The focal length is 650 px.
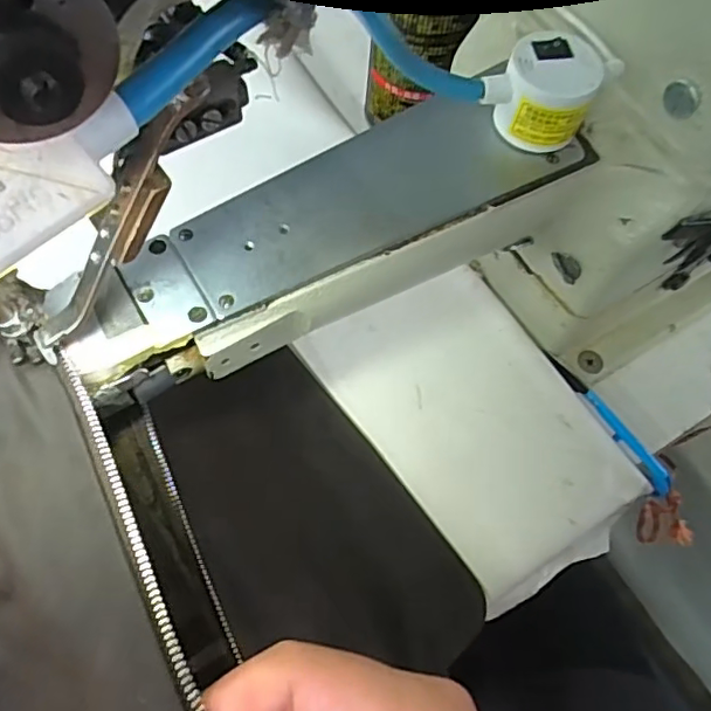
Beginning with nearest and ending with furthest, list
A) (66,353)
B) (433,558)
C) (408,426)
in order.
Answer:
(66,353), (433,558), (408,426)

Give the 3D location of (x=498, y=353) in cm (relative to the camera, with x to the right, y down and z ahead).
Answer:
(8.3, -0.1, 37.8)

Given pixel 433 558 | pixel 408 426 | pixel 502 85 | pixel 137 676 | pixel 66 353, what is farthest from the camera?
pixel 408 426

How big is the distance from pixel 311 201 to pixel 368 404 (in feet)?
0.471

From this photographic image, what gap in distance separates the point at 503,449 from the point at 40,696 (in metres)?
0.240

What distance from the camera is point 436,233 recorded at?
257 mm

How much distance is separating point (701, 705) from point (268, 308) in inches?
37.32

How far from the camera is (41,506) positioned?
0.647ft

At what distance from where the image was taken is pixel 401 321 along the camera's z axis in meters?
0.388

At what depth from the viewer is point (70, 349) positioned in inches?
8.64

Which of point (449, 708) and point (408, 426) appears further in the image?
point (408, 426)

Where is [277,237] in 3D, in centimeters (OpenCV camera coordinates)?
(-3.0, -4.5, 24.8)

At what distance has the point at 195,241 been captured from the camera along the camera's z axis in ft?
0.807

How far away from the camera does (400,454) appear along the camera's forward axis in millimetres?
354

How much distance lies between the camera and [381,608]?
312 mm

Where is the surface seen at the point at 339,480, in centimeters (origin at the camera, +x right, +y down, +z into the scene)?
(-0.8, 6.4, 33.5)

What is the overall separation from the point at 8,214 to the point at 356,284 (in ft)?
0.510

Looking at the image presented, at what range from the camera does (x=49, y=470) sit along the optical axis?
0.202m

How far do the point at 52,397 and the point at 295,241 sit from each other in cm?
10.1

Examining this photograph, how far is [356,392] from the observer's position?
0.370m

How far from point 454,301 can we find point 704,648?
0.623 metres

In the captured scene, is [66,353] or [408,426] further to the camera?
[408,426]

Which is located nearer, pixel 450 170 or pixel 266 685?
pixel 266 685
